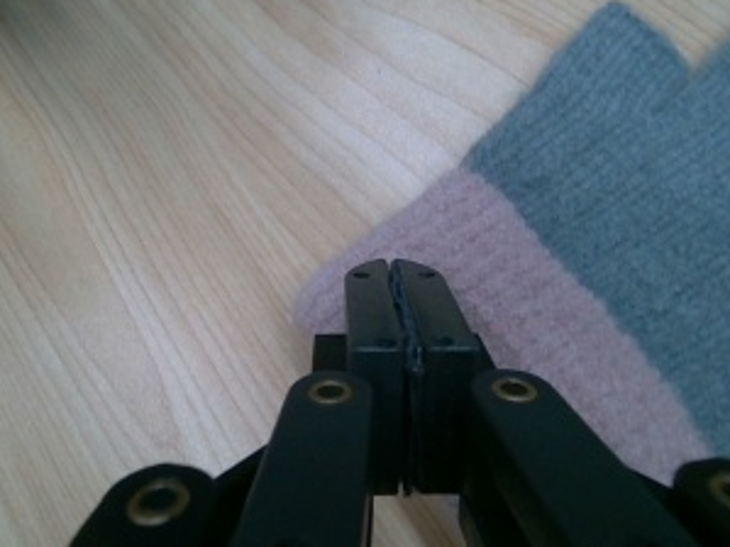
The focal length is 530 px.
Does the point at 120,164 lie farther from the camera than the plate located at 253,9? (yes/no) No plate visible
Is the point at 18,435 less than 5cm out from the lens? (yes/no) No
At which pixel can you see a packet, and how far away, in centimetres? Not found
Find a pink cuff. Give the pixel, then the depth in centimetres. 535,304, 10.7cm
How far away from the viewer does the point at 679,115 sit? Roughly 14.0cm
